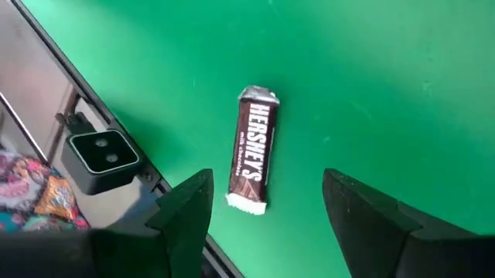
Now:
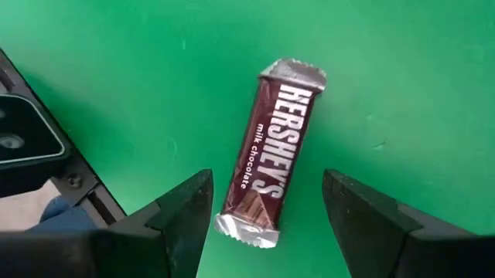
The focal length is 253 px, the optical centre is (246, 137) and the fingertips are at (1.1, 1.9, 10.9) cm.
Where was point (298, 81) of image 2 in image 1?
[260, 100]
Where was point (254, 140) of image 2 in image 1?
[239, 143]
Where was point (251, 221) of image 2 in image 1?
[245, 197]
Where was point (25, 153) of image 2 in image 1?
[118, 163]
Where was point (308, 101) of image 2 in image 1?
[268, 113]
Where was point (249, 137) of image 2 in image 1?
[237, 141]
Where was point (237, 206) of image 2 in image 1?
[235, 187]
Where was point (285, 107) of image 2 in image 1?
[255, 119]
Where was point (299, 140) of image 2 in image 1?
[267, 140]
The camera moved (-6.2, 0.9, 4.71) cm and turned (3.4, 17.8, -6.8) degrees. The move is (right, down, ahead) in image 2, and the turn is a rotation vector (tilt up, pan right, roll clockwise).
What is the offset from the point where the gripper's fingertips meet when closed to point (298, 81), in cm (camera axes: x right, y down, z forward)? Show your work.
Same point in image 1: (260, 100)
Lens distortion: small
With the camera's turn undone = (260, 100) rotated by (-3.4, -17.8, 6.8) degrees = (184, 112)
Parallax in x = 184 − 298 = -114 px
Pixels from centre = 184 − 246 = -62 px
Depth = (focal length × move right − pixels from centre × move ahead) / parallax = (253 × (-6.2) − (-62) × 4.71) / (-114) = (-1568.6 − (-292.02)) / (-114) = -1276.58 / (-114) = 11.2 cm
Right of the camera = (x − centre x) × depth / focal length = (298 − 246) × 11.2 / 253 = 2.3 cm
Down from the camera = (y − centre y) × depth / focal length = (81 − 137) × 11.2 / 253 = -2.5 cm
From the fingertips = (right, down, depth) − fingertips = (2.3, -2.5, 11.2) − (1.1, 1.9, 10.9) = (1.2, -4.4, 0.3) cm
If I closed now, would that point be between the fingertips? no
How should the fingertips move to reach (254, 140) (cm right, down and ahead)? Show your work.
Same point in image 1: (239, 143)
Lens distortion: small
With the camera's turn undone = (239, 143) rotated by (-3.4, -17.8, 6.8) degrees = (155, 153)
Parallax in x = 155 − 254 = -99 px
Pixels from centre = 155 − 246 = -91 px
Depth = (focal length × move right − pixels from centre × move ahead) / parallax = (253 × (-6.2) − (-91) × 4.71) / (-99) = (-1568.6 − (-428.61)) / (-99) = -1139.99 / (-99) = 11.5 cm
Right of the camera = (x − centre x) × depth / focal length = (254 − 246) × 11.5 / 253 = 0.4 cm
Down from the camera = (y − centre y) × depth / focal length = (140 − 137) × 11.5 / 253 = 0.1 cm
From the fingertips = (right, down, depth) − fingertips = (0.4, 0.1, 11.5) − (1.1, 1.9, 10.9) = (-0.7, -1.8, 0.6) cm
If I closed now, would that point be between the fingertips? maybe
